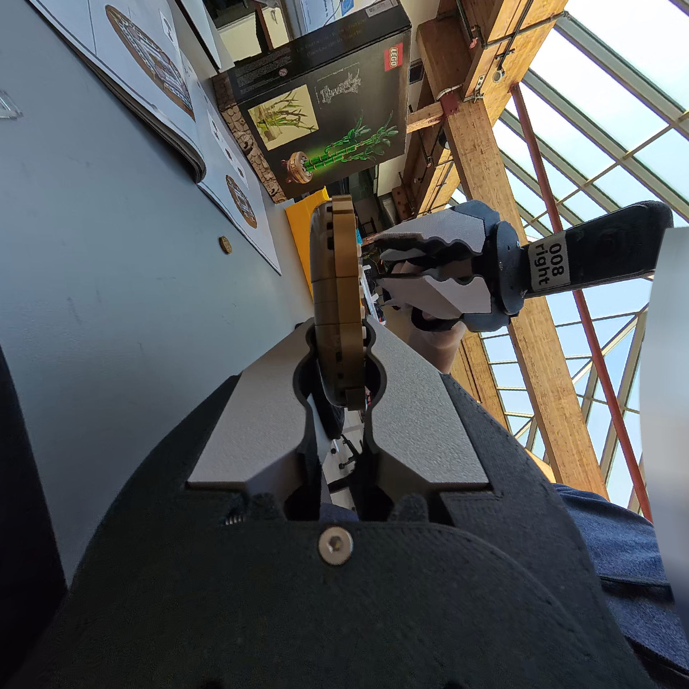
The direct distance between the Lego box near (324, 112) and point (10, 73) works out to 39.6cm.
Seen from the camera, of the Lego box near (324, 112) and point (18, 482) the further one is the Lego box near (324, 112).
From point (548, 453) to point (85, 392) it is 558.5cm.
